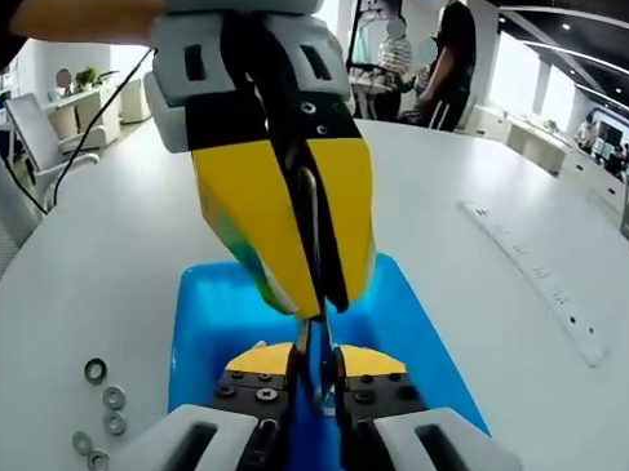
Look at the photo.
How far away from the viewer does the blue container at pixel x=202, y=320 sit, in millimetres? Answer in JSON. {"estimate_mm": 140}
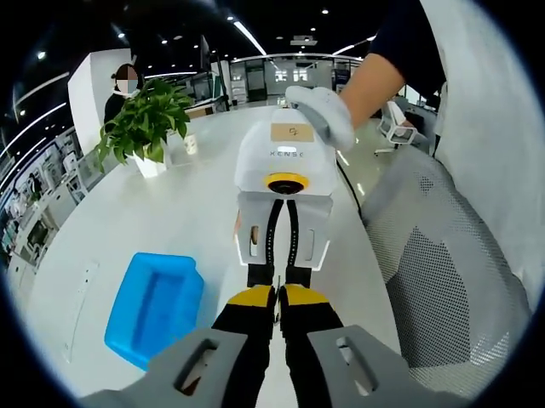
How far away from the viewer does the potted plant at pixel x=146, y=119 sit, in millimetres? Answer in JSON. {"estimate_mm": 357}
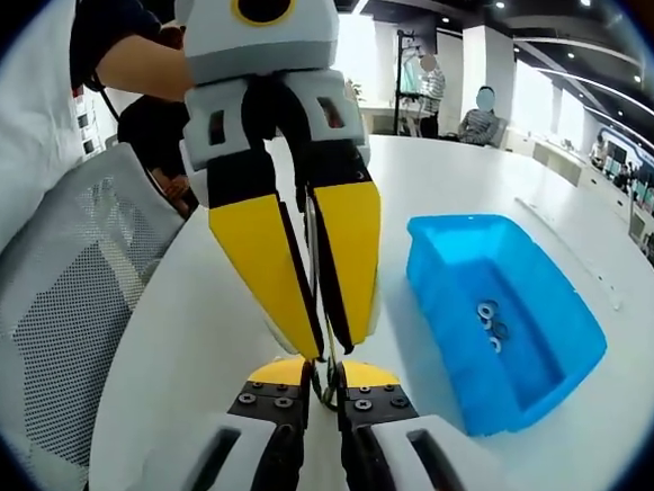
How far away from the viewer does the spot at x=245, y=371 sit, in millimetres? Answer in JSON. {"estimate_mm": 135}
